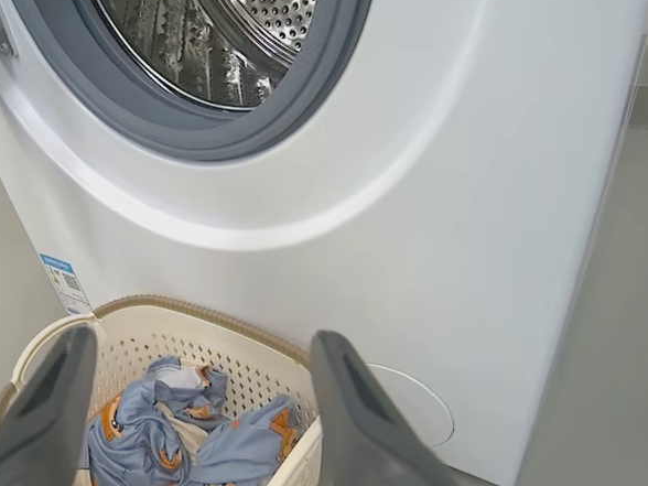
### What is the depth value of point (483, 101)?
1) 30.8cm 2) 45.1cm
1)

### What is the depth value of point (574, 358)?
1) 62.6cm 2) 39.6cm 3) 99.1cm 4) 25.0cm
1)

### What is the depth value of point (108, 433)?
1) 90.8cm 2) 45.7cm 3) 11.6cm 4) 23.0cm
2)

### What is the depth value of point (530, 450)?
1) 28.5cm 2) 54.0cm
2)

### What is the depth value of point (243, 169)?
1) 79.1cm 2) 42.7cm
2)

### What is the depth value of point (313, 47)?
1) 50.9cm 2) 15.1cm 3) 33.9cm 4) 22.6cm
3)

